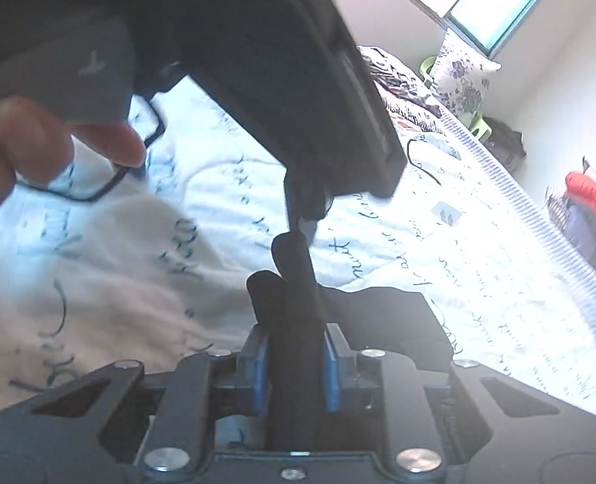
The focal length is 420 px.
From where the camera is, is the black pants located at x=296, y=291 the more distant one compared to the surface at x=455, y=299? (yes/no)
No
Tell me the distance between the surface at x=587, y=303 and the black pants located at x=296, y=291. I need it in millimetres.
Around 1200 mm
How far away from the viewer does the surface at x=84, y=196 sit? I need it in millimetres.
Around 232 mm
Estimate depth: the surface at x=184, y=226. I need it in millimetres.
Around 270 mm
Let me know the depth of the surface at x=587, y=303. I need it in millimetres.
Around 1010 mm
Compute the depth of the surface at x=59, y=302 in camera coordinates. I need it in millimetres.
Around 177 mm
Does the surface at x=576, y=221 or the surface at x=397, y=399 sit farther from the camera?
The surface at x=576, y=221
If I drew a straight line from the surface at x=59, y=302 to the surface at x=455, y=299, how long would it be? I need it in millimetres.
Around 380 mm
